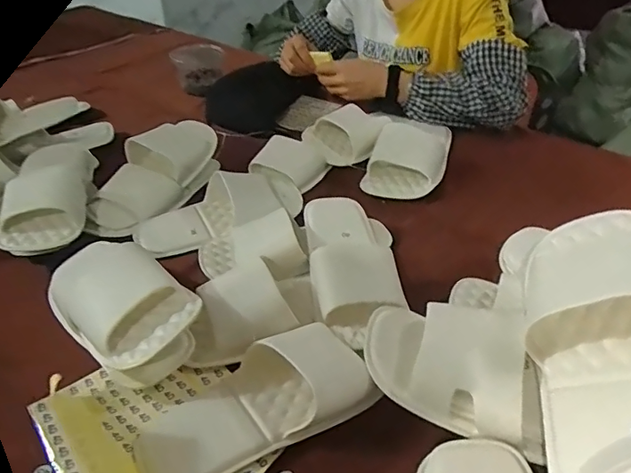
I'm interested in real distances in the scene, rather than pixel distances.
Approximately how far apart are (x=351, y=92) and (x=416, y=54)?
19.5cm

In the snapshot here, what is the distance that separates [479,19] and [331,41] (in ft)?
1.183

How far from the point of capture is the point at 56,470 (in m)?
0.406

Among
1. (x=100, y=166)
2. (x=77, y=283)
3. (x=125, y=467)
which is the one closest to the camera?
(x=125, y=467)

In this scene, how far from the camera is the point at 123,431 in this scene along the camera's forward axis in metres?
0.431

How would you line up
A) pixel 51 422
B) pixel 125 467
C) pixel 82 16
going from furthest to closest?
pixel 82 16
pixel 51 422
pixel 125 467

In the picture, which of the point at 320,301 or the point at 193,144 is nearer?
the point at 320,301

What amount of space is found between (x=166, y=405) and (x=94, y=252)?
0.218 meters

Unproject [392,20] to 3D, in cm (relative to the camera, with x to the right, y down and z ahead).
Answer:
(16.3, -45.6, 105.7)

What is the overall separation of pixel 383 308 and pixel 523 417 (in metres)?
0.156

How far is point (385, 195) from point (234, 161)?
265mm

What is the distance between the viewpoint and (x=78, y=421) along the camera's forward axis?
43.6cm

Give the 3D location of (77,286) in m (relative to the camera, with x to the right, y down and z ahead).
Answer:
(-0.252, 0.053, 0.532)

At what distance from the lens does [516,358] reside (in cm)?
40.2

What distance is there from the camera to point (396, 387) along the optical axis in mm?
430

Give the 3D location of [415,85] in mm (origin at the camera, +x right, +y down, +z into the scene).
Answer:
(171, -259, 861)

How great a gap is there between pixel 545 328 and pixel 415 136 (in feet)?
1.448

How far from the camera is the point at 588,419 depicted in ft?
1.203

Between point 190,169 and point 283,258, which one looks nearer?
point 283,258

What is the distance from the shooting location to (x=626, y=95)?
2.294 meters

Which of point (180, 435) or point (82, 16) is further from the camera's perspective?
point (82, 16)

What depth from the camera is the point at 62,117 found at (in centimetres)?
88.8

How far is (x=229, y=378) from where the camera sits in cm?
47.4
